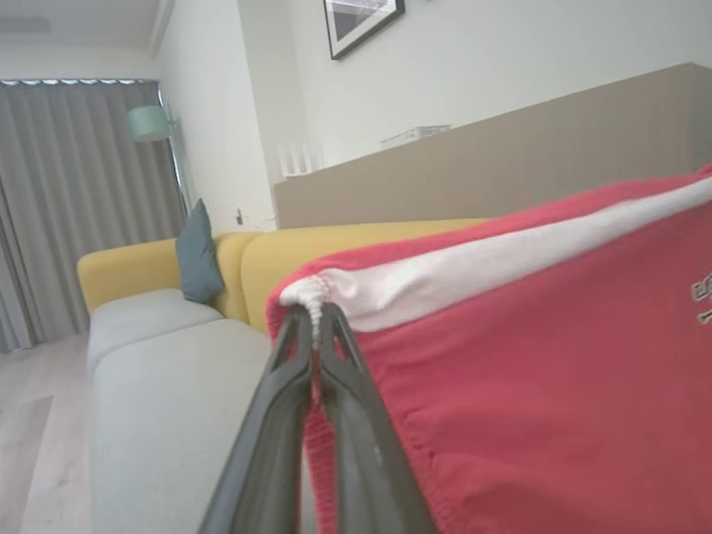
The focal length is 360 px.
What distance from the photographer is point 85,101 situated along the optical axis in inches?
109.83

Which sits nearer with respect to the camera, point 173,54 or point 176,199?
point 173,54

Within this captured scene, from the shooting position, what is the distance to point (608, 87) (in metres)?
0.674

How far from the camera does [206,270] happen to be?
1.614m

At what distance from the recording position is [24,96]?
2.525 metres

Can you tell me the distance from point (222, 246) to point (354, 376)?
5.595 feet

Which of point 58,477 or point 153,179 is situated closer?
point 58,477

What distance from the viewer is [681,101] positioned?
602 millimetres

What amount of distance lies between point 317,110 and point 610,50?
4.055ft

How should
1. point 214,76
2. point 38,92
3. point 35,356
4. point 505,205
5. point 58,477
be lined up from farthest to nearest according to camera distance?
point 38,92
point 35,356
point 214,76
point 58,477
point 505,205

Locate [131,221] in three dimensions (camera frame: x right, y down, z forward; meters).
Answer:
(-1.992, -0.412, 3.028)

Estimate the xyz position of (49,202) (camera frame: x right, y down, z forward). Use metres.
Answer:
(-2.475, -0.536, 2.646)

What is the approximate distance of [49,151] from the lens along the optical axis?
2.640m

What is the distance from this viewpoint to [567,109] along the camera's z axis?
0.732 meters

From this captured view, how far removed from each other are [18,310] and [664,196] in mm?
3631

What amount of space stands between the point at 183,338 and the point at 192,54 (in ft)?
6.548

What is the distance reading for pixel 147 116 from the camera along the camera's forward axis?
260.0 centimetres

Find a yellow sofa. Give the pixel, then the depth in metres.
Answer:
(288, 249), 1.140 metres

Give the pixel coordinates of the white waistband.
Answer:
[506,260]
